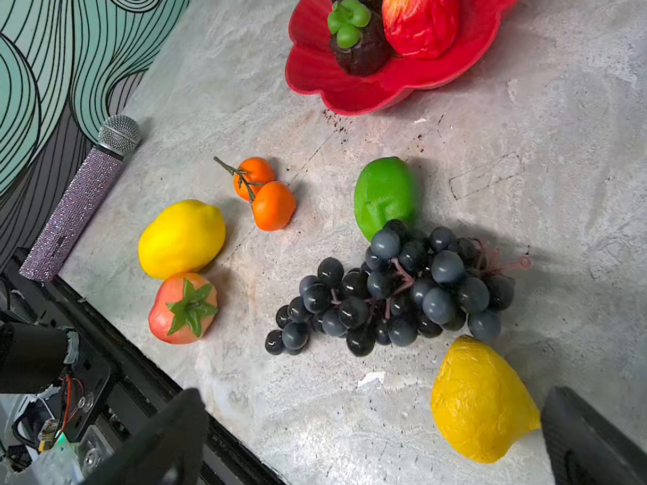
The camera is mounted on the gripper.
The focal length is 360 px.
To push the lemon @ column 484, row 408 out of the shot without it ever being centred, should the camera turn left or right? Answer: left
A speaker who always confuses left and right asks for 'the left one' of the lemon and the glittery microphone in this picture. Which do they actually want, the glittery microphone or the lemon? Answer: the lemon
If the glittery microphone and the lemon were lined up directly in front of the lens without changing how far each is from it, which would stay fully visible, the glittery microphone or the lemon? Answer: the lemon
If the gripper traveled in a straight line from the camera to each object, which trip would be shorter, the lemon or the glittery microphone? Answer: the lemon
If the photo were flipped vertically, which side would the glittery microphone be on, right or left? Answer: left
